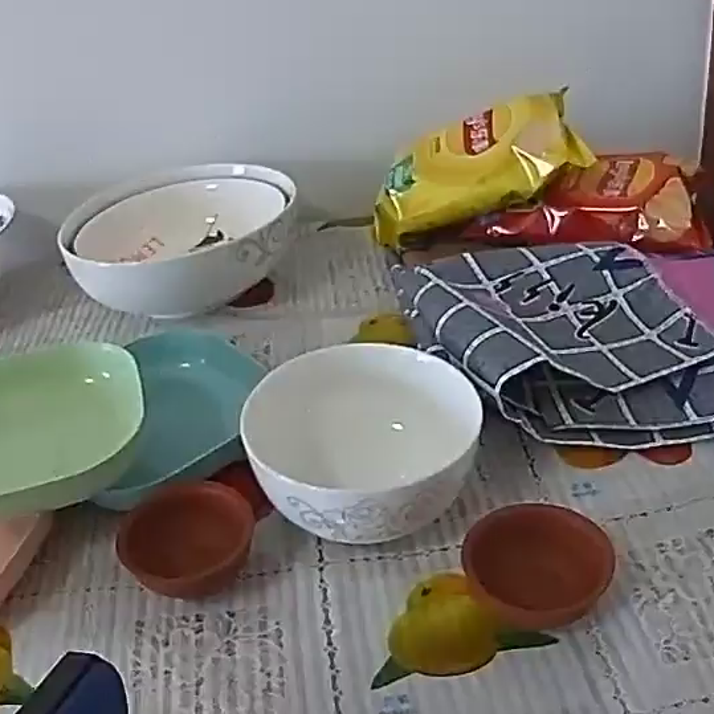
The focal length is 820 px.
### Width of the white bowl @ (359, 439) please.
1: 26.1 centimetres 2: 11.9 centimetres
2

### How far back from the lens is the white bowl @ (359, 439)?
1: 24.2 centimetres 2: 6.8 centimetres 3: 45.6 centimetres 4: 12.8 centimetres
3

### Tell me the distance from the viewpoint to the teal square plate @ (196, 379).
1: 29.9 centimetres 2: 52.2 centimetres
2

